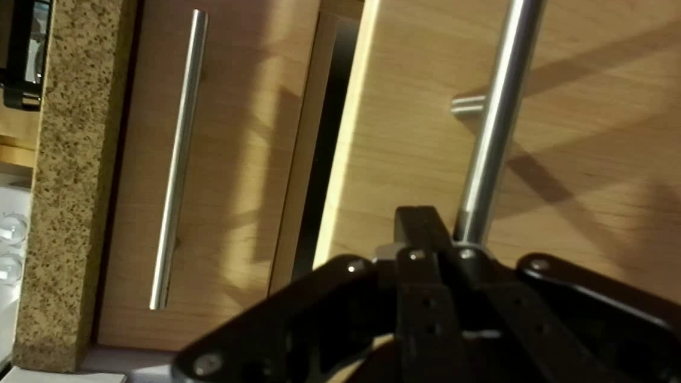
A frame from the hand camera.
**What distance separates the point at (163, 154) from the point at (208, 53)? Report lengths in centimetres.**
8.1 centimetres.

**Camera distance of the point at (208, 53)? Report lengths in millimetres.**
321 millimetres.

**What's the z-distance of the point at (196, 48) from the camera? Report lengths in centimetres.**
29.2 centimetres.

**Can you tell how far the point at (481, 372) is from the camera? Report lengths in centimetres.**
8.6 centimetres.

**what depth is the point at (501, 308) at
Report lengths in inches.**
3.8 inches.

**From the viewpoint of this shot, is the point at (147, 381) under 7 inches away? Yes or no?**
No.

